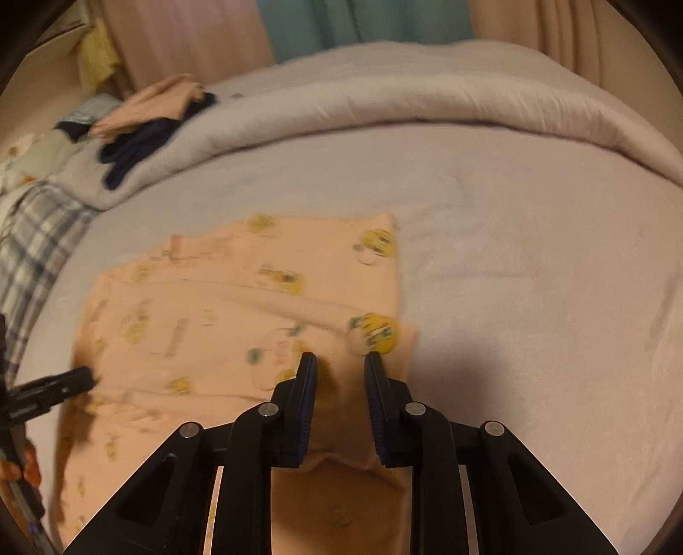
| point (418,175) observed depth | 0.218 m |
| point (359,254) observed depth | 0.165 m |
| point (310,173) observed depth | 0.261 m |
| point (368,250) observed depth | 0.164 m |
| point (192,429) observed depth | 0.064 m |
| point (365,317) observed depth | 0.140 m |
